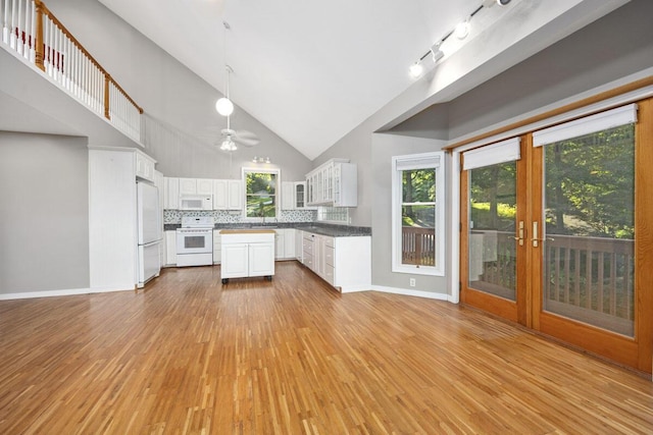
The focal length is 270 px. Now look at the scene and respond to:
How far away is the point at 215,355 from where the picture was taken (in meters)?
2.33

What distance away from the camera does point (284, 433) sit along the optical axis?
147cm

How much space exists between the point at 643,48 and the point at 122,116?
7505 millimetres

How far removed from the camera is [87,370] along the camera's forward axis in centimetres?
211

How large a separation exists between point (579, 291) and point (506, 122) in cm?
185

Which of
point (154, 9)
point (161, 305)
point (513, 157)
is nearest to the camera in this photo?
point (513, 157)

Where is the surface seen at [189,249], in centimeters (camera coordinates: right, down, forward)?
(-334, 77, 650)

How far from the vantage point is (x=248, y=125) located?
7.56 metres

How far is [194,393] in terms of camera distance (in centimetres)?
181

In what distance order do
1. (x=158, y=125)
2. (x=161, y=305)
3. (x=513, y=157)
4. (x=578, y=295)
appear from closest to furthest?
(x=578, y=295) < (x=513, y=157) < (x=161, y=305) < (x=158, y=125)

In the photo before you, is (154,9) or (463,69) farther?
(154,9)

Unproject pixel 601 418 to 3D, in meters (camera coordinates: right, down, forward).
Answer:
(1.66, 1.21, 1.61)

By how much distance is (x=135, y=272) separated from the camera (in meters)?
4.46

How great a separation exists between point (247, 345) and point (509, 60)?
3.44m

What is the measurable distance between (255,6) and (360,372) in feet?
14.6

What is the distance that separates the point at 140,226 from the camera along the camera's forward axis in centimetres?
459

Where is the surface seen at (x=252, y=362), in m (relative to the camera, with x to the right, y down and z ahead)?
(-0.61, 1.20, 2.21)

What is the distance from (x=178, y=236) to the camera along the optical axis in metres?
6.40

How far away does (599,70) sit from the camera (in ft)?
7.25

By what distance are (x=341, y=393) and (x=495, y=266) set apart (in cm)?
256

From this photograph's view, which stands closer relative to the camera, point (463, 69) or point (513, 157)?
point (463, 69)

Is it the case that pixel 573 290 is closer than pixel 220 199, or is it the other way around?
pixel 573 290

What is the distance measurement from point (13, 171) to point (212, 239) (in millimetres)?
3538
